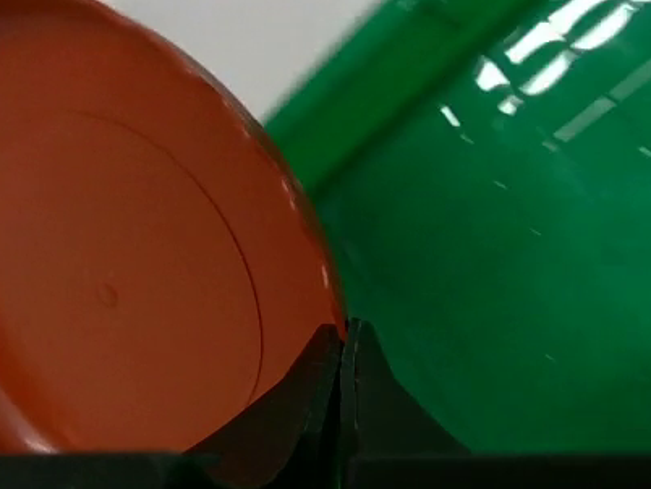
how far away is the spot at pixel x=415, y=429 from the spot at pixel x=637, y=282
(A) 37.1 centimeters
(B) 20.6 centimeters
(B)
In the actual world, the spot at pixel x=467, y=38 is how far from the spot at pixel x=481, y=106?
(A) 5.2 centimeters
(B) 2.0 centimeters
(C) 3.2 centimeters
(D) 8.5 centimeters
(C)
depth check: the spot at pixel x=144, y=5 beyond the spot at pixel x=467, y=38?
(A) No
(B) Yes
(B)
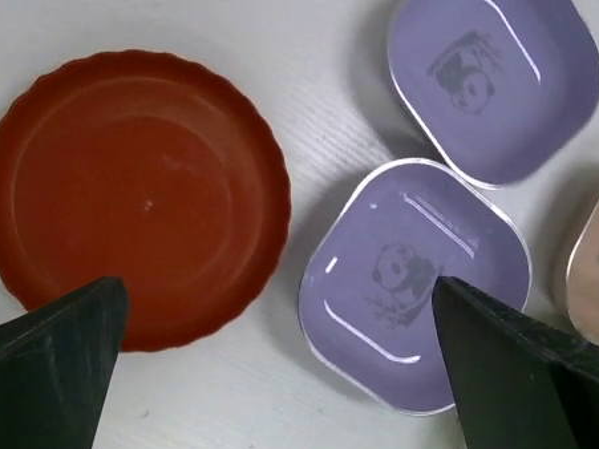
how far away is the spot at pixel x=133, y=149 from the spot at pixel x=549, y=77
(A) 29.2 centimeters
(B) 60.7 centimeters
(A)
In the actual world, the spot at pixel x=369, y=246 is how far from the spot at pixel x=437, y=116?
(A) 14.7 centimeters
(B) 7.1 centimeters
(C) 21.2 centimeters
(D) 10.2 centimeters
(D)
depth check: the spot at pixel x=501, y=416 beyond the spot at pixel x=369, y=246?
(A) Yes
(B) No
(B)
